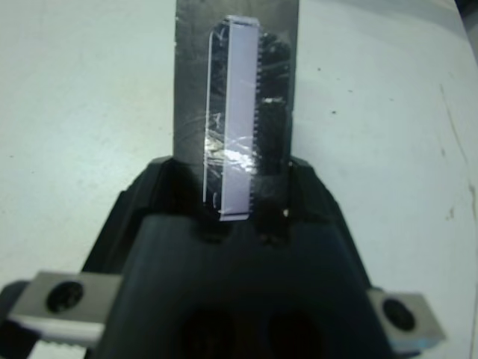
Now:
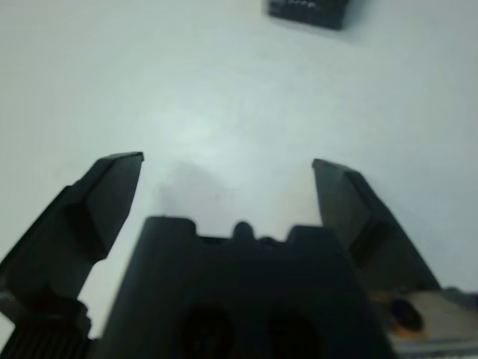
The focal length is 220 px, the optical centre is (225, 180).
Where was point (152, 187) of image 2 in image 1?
out of view
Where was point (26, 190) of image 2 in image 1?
out of view
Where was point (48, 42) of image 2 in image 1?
out of view
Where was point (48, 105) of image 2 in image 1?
out of view
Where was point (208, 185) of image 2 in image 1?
out of view
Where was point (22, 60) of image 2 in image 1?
out of view
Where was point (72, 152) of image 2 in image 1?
out of view
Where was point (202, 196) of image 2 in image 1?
out of view
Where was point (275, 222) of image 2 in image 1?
out of view
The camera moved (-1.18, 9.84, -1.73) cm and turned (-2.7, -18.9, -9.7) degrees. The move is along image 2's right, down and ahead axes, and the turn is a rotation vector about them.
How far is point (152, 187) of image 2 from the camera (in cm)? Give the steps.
In image 1: out of view, so can't triangulate
Depth by eye ≈ 13.3 cm
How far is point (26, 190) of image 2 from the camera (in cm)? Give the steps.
In image 1: out of view, so can't triangulate
Depth by eye ≈ 14.5 cm
